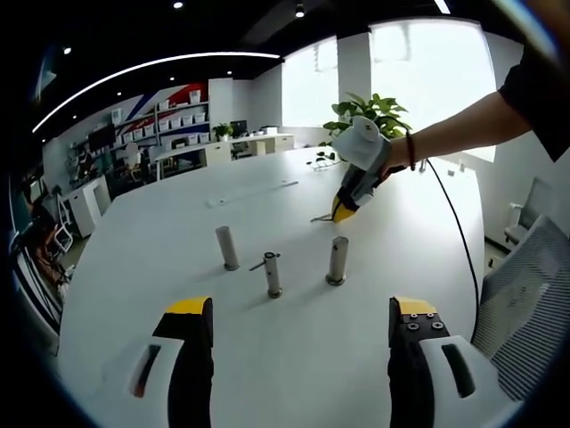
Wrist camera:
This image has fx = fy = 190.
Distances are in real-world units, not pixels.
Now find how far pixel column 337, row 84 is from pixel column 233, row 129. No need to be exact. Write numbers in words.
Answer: eighty-two inches
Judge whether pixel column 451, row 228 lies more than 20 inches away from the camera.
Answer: no
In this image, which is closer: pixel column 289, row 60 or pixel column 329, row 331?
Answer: pixel column 329, row 331
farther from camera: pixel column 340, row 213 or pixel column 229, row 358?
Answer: pixel column 340, row 213
